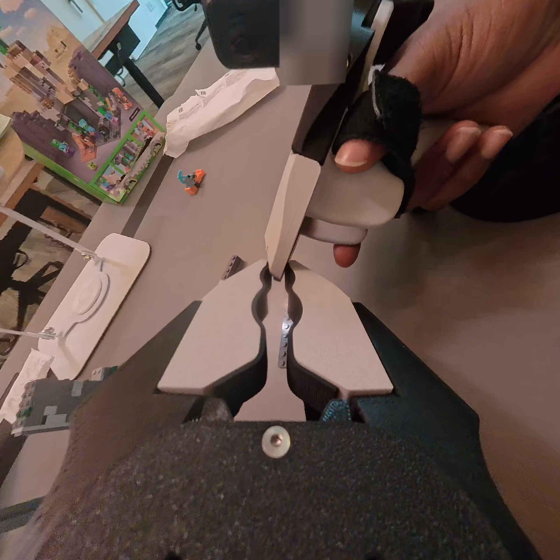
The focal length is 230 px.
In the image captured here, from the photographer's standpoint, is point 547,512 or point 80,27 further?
point 80,27

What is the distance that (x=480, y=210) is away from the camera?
181mm

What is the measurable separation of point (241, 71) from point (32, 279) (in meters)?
2.36

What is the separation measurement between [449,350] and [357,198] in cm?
13.0

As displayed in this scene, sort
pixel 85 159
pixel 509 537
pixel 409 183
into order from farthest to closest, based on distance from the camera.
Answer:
pixel 85 159, pixel 409 183, pixel 509 537

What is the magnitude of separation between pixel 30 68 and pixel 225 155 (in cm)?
30.6

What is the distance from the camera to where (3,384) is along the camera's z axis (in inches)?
15.66

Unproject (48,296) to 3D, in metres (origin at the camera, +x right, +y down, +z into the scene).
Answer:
(-0.451, 0.032, 0.457)

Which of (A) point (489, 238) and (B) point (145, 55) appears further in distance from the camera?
(B) point (145, 55)

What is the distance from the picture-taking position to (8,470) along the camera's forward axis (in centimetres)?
30.7

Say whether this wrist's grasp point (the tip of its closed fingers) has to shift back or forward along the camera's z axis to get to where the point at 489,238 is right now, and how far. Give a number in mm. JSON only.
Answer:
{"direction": "forward", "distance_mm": 35}

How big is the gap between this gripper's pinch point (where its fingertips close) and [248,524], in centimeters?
11.6

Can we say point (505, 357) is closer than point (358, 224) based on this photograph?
No

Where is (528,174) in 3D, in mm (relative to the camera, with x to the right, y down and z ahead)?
(177, -75, 167)

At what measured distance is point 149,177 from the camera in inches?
18.72

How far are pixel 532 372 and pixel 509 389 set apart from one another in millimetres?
17

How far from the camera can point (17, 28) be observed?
1.092 ft

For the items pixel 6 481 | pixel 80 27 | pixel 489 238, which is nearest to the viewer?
pixel 489 238

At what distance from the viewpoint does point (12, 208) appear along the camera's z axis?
3.767 ft

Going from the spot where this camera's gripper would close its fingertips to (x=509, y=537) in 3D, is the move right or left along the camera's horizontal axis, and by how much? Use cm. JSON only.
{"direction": "right", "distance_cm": 4.1}

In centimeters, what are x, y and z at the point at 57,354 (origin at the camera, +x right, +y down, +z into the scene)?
(-33.9, 11.3, 35.7)

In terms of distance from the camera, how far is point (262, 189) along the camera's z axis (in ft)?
1.03

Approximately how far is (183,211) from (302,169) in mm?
325

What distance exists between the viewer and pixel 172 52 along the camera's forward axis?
3.38 meters

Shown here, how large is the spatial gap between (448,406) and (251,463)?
5.1 centimetres

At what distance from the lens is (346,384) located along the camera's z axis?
2.55 inches

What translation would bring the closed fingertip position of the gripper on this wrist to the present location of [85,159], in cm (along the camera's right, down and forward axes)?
(-34.7, -20.7, 27.6)
